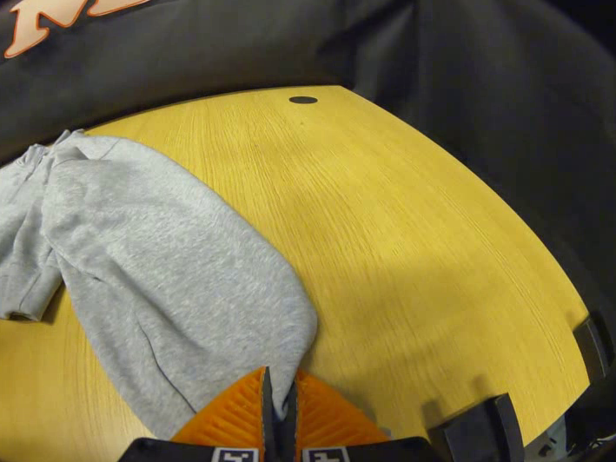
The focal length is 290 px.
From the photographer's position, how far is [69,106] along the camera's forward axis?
417 millimetres

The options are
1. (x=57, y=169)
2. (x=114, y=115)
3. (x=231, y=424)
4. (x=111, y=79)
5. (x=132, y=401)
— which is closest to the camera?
(x=231, y=424)

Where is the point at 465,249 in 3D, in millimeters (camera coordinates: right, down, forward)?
(140, 15, 220)

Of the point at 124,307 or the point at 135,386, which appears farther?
the point at 124,307

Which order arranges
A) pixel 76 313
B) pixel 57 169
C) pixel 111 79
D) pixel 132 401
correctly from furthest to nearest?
pixel 111 79 → pixel 57 169 → pixel 76 313 → pixel 132 401

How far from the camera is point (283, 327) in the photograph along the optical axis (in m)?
0.157

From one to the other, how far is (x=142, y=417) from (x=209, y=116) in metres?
0.504

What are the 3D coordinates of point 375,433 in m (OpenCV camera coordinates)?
(0.028, 0.083, 0.075)

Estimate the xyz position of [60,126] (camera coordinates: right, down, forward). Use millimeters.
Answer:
(-594, -322, 438)

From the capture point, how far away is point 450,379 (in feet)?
0.453

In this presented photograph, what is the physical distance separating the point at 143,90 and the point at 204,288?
0.599 metres

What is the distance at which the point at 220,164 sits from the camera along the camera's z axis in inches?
12.24

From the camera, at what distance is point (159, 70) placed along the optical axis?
0.464 meters

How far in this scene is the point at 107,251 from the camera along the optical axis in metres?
0.194

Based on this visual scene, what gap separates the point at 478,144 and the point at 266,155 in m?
0.583

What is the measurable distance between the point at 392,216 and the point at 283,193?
10.5 cm

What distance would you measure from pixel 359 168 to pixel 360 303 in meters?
0.187

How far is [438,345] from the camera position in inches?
6.17

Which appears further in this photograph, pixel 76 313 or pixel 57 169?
pixel 57 169

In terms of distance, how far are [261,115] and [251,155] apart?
16.7 centimetres

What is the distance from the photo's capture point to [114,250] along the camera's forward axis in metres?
0.195

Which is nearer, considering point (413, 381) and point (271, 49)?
point (413, 381)

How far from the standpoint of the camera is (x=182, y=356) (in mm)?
137
